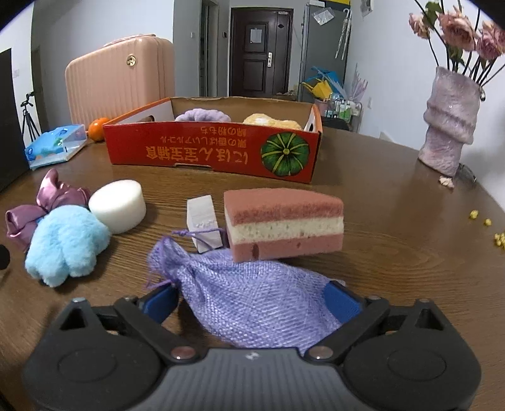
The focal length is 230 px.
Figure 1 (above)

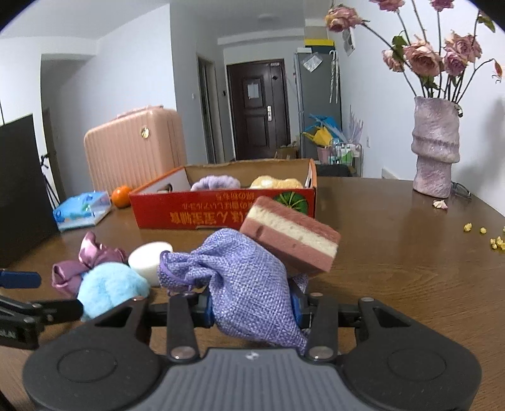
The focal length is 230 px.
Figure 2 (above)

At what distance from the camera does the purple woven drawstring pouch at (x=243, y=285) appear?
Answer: 0.102 meters
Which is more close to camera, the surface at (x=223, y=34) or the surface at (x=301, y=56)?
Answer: the surface at (x=301, y=56)
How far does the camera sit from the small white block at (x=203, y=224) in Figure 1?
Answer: 0.181 meters
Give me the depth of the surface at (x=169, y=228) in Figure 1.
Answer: 0.218 meters
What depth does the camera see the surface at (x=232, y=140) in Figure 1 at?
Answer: 0.273 meters
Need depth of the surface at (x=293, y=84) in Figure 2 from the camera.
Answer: 3.943 meters
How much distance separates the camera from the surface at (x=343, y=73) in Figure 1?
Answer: 2.245 meters
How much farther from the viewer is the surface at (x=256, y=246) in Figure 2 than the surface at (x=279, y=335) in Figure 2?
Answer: 0.023 meters
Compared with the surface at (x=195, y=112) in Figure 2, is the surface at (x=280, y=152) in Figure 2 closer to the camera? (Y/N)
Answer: N
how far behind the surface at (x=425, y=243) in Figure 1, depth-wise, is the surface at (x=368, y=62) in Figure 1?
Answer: 1.169 meters
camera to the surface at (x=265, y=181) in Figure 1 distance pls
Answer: 0.291 meters
